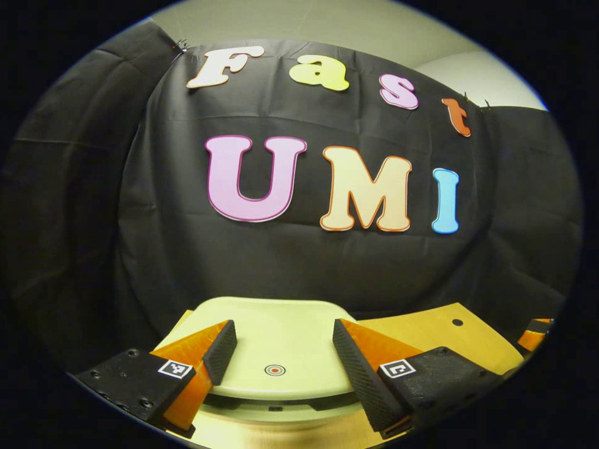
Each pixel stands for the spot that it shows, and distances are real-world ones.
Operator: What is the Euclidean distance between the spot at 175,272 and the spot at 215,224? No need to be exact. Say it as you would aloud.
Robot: ten inches
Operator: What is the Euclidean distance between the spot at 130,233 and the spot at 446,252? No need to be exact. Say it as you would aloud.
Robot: forty-eight inches
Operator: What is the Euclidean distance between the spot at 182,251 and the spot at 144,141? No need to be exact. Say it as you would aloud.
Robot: nineteen inches
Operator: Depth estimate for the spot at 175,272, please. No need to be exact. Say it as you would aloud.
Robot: twenty-three inches
